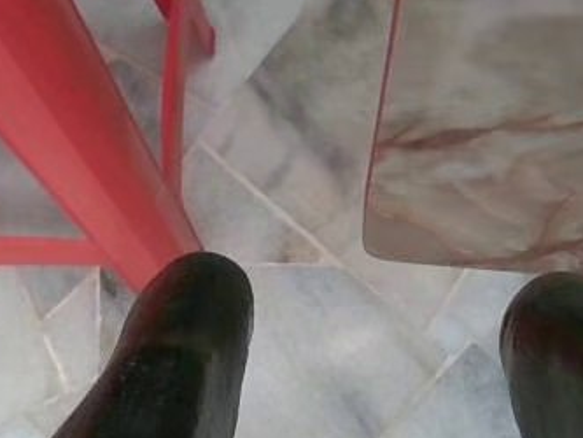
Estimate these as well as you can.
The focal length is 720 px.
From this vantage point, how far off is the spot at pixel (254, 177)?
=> approx. 30.3 inches
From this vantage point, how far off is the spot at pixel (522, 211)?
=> approx. 15.2 inches
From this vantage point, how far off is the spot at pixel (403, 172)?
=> approx. 14.3 inches
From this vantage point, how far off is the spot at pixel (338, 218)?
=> approx. 29.5 inches
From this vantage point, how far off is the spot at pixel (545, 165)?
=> approx. 13.5 inches
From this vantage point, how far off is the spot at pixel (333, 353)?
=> approx. 27.2 inches
